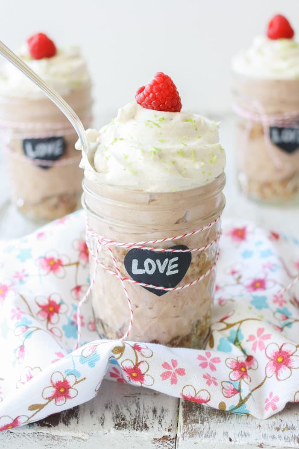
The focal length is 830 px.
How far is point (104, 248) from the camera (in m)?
0.428
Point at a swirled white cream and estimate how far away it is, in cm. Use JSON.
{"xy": [153, 150], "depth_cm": 39.8}
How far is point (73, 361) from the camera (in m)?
0.410
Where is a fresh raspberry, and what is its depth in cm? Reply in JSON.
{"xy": [159, 95], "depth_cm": 41.5}
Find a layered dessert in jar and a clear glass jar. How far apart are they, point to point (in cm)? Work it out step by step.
Layered dessert in jar: at (152, 209), depth ~ 40.2 cm
Clear glass jar: at (152, 225), depth ~ 40.7 cm
Offset across the image ~ 0.8 cm
Depth offset = 40.7 - 40.2 = 0.5 cm
Distance = sqrt(offset across the image**2 + depth offset**2) = sqrt(0.8**2 + 0.5**2) = 0.9 cm
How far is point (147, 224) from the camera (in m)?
0.407
